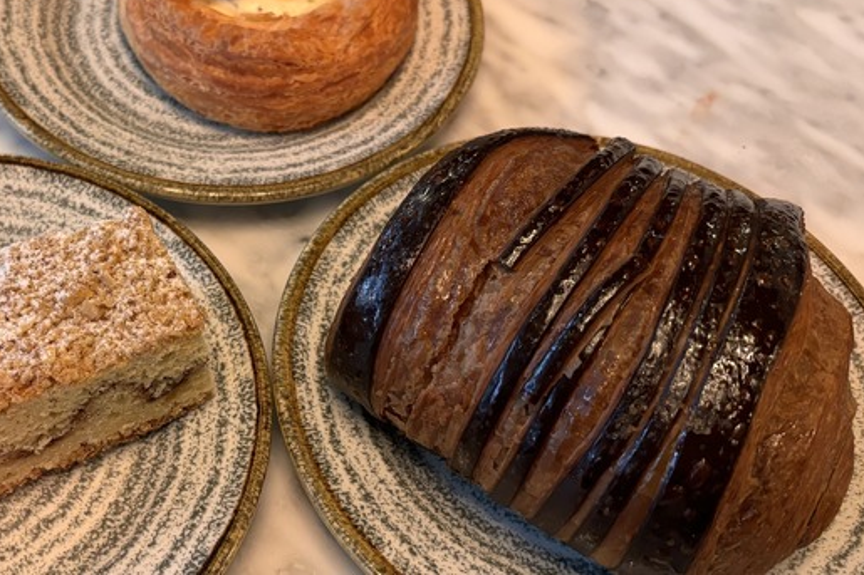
Question: Please tell me the depth of the baked pastry at column 275, row 20 as seen from the camera. (in centimetres) Just the number.
Answer: 50.5

